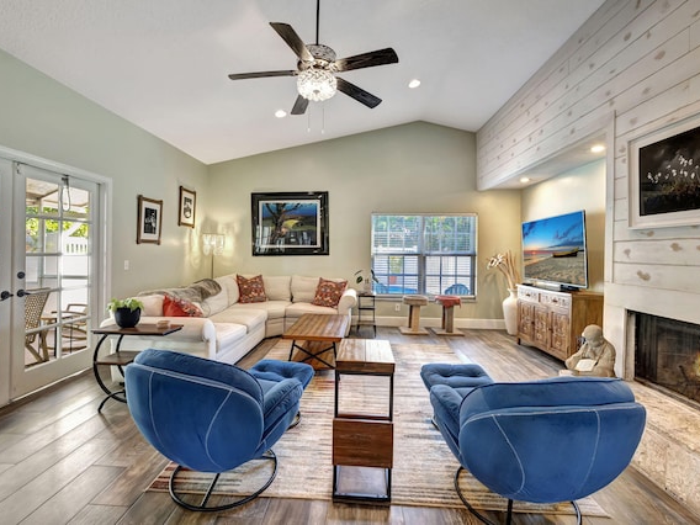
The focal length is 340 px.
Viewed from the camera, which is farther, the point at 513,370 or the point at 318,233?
the point at 318,233

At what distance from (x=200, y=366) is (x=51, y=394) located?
2.58m

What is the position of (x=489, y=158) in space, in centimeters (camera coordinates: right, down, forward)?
(219, -164, 540)

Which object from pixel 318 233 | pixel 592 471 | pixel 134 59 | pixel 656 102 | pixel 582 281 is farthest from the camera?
pixel 318 233

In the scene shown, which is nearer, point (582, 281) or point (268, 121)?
point (582, 281)

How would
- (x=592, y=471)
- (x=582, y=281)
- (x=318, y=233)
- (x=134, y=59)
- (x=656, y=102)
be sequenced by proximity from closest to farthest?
(x=592, y=471), (x=656, y=102), (x=134, y=59), (x=582, y=281), (x=318, y=233)

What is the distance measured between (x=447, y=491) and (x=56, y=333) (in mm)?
3664

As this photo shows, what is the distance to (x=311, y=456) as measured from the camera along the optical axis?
7.04 feet

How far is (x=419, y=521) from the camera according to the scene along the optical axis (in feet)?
5.41

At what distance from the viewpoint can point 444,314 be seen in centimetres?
554

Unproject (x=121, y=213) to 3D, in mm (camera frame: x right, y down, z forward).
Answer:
(-2673, -569, 3889)

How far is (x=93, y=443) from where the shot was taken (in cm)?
224

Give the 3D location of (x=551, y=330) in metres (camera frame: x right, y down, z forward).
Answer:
(2.37, 0.81, 4.07)

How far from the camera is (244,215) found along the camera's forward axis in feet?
20.0

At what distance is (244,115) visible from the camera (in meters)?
4.39

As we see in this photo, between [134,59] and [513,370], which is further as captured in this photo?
[513,370]

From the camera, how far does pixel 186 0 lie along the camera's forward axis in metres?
2.39

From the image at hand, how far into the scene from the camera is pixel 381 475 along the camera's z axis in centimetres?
199

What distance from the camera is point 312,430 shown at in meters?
2.46

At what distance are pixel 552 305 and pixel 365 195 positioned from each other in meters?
3.35

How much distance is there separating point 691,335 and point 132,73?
483 cm

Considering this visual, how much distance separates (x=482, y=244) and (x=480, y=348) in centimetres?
200

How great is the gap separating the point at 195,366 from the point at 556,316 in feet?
13.0
